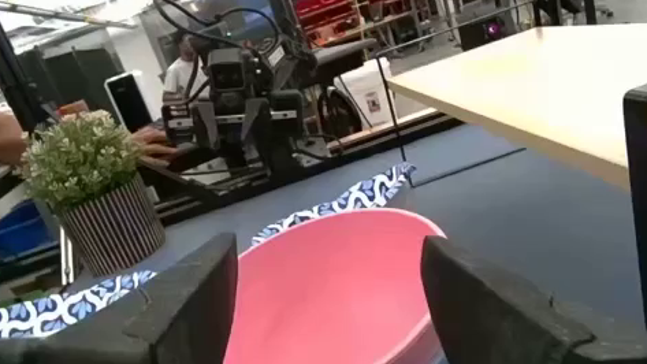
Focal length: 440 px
Judging by depth only, is the surface at x=318, y=257 nearer to the viewer than the surface at x=438, y=185? Reply YES or NO. Answer: YES
How far is the surface at x=438, y=185 to the surface at x=493, y=159? Roughly is fine. Answer: Around 9cm
How far away from the viewer does the surface at x=137, y=323 sit? Roughly is fine. Answer: Around 6cm
Length of the straight line joining the surface at x=572, y=223 and the surface at x=164, y=292? Roughly is fine. Answer: Around 45cm
If you measured straight from the surface at x=137, y=323 to the surface at x=226, y=300 with a ruler, what would you get? Roughly is fine. Answer: Around 3cm
